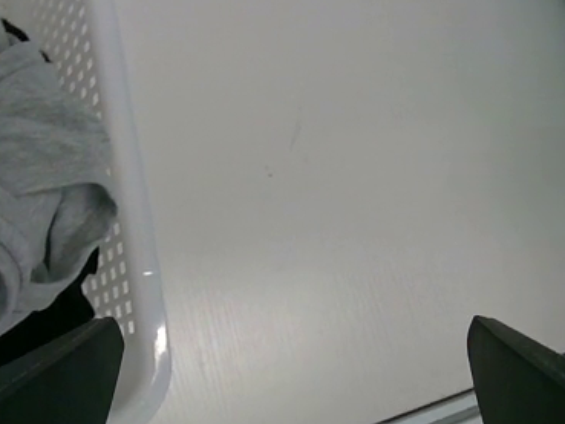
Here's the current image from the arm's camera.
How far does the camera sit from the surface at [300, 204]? It's about 47.1 centimeters away.
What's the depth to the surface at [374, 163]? I'd say 50.8 centimeters.
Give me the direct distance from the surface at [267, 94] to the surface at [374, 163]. That's roughly 10.6 centimeters.
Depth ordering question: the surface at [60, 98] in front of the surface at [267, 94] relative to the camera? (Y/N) Y
